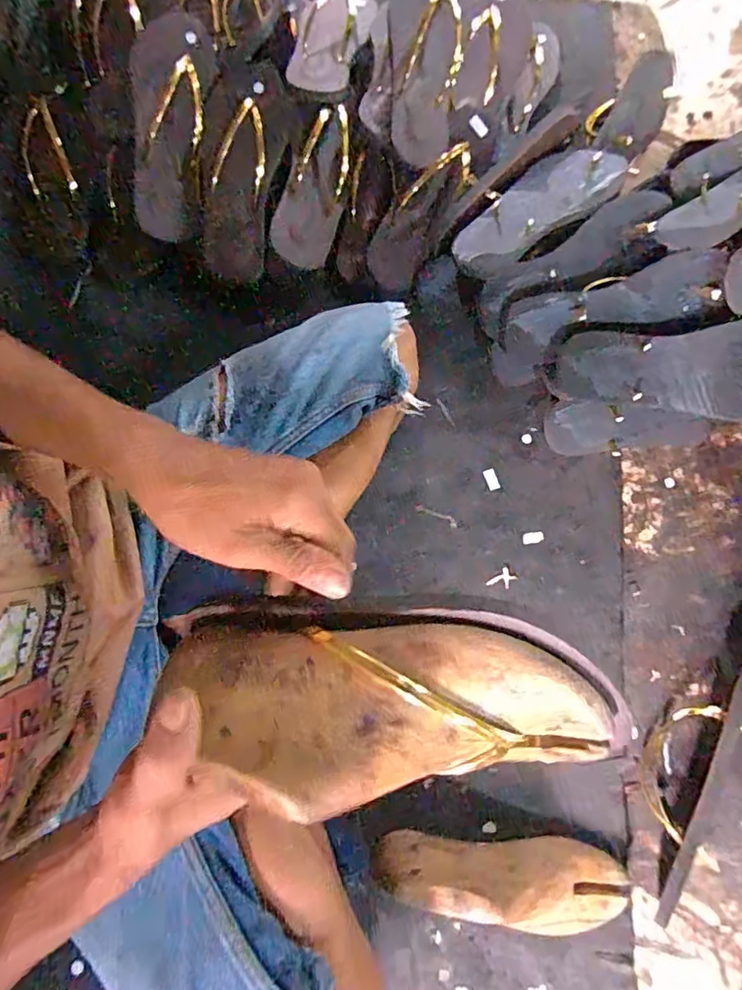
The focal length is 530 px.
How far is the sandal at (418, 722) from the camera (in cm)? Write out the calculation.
Edge pixels: (156, 701), (630, 719)
Actual size ≈ 24.6 cm
Size in the image = √((630 - 156)² + (719 - 701)²) = 474 px
Depth = focal length · actual size / size in the image = 530 · 24.6 / 474 = 27.5 cm
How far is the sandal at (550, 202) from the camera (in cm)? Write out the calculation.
Edge pixels: (455, 261), (623, 156)
Actual size ≈ 22.8 cm
Size in the image = √((623 - 455)² + (261 - 156)²) = 198 px
Depth = focal length · actual size / size in the image = 530 · 22.8 / 198 = 61.0 cm
